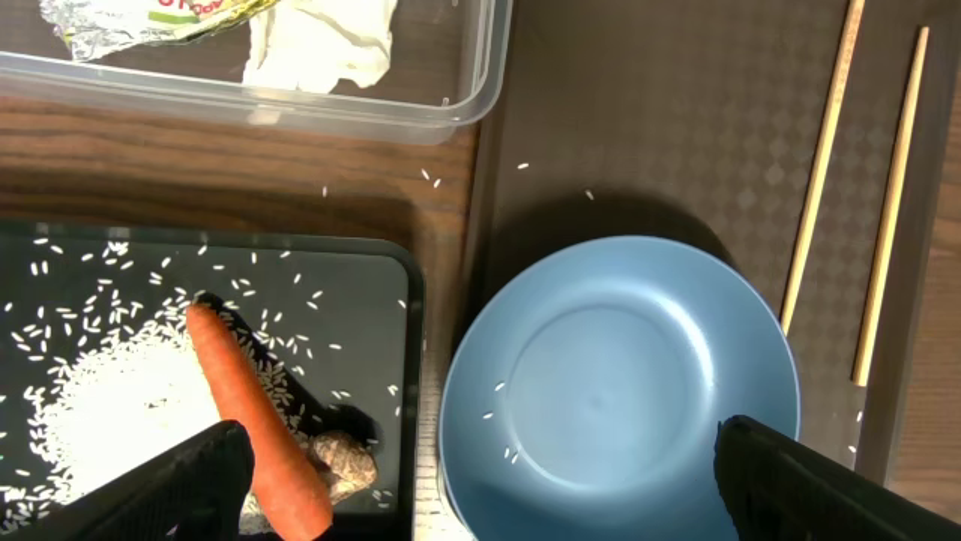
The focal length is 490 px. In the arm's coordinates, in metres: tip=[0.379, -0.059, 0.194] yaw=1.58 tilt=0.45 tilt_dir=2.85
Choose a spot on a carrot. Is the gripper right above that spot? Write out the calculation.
Carrot: pixel (289, 486)
Spot straight below the gripper: (434, 318)
Offset right in the image ≈ -0.074 m
Offset up in the image ≈ -0.078 m
Image right, in the arm's axes = (cos(yaw), sin(yaw)) = (cos(1.58), sin(1.58)) = (-0.009, 1.000)
Image up, in the arm's axes = (-sin(yaw), cos(yaw)) = (-1.000, -0.009)
Move = offset right · image right + offset up · image up = -0.074 · (-0.009, 1.000) + (-0.078) · (-1.000, -0.009) = (0.079, -0.073) m
New position = tip + move = (0.379, -0.059) + (0.079, -0.073) = (0.458, -0.132) m
Length of the move = √(0.079² + (-0.073)²) = 0.108 m
Lined up (within 0.02 m)? 0.108 ≥ 0.02, so no
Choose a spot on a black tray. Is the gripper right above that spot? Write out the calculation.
Black tray: pixel (365, 272)
Spot straight below the gripper: (434, 318)
Offset right in the image ≈ -0.041 m
Offset up in the image ≈ 0.027 m
Image right, in the arm's axes = (cos(yaw), sin(yaw)) = (cos(1.58), sin(1.58)) = (-0.009, 1.000)
Image up, in the arm's axes = (-sin(yaw), cos(yaw)) = (-1.000, -0.009)
Move = offset right · image right + offset up · image up = -0.041 · (-0.009, 1.000) + 0.027 · (-1.000, -0.009) = (-0.027, -0.041) m
New position = tip + move = (0.379, -0.059) + (-0.027, -0.041) = (0.352, -0.100) m
Length of the move = √((-0.027)² + (-0.041)²) = 0.049 m
Lined up (within 0.02 m)? 0.049 ≥ 0.02, so no
